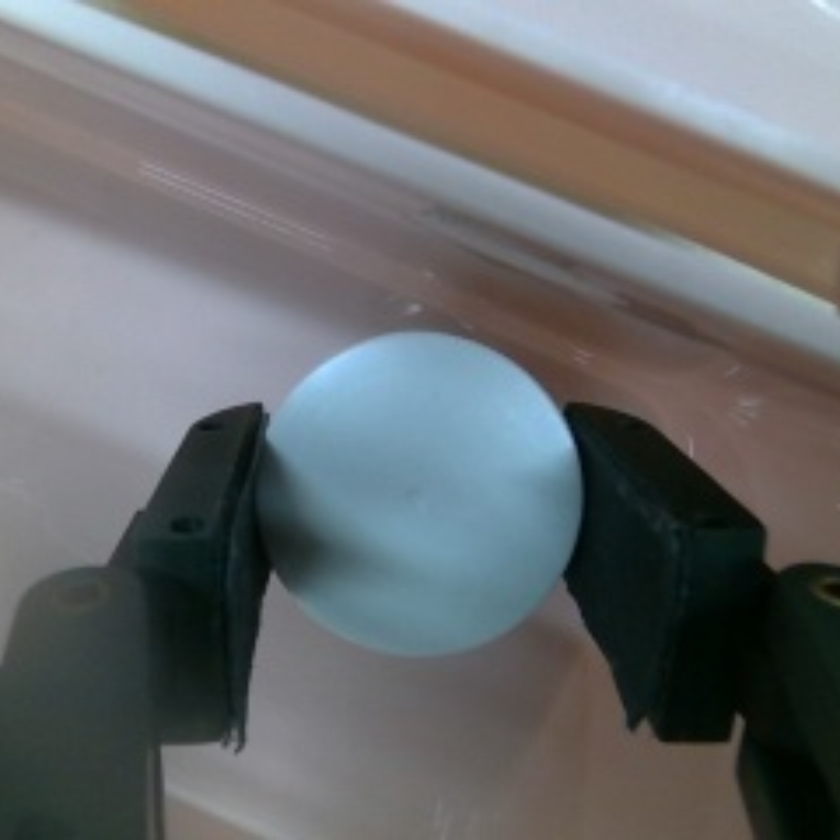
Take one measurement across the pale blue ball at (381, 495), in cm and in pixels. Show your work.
True size ≈ 3.7 cm
Endpoints: (260, 495), (582, 495)
Size in pixels = 582 - 260 = 322 px
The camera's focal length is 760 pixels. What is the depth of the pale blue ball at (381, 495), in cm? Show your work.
Depth = focal length × true size / size in pixels = 760 × 3.7 / 322 = 8.7 cm
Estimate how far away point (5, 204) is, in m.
0.184
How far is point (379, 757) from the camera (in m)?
0.197
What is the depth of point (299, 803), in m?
0.201
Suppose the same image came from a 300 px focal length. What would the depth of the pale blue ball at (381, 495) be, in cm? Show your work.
Depth = focal length × true size / size in pixels = 300 × 3.7 / 322 = 3.4 cm
